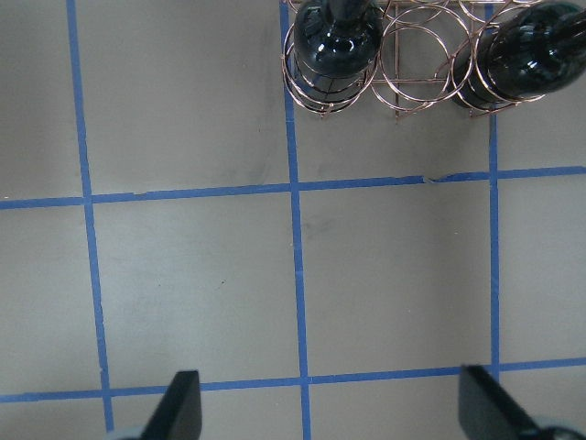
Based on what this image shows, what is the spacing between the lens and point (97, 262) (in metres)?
0.507

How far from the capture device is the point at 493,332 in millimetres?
524

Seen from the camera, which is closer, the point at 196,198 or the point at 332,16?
the point at 332,16

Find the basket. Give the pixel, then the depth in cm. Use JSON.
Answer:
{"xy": [411, 65], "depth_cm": 49.1}

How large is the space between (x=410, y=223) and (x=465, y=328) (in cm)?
14.9

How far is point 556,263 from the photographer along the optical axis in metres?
0.517

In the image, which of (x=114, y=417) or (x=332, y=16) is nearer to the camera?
(x=332, y=16)

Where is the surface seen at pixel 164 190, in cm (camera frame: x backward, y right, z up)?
(-50.1, -15.9, 3.2)

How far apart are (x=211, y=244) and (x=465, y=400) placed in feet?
1.317

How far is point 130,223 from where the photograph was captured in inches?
19.82

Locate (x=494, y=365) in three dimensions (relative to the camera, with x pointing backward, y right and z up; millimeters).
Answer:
(-528, 245, -185)

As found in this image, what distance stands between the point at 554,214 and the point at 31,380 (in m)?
0.672

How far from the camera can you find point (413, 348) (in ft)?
1.718

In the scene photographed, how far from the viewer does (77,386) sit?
1.708 feet

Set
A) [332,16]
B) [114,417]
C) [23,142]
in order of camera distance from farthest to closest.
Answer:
1. [114,417]
2. [23,142]
3. [332,16]

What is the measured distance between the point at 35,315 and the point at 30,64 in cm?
29.7

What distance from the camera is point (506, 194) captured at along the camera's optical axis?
0.508 meters

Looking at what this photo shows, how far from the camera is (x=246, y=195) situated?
1.650 ft
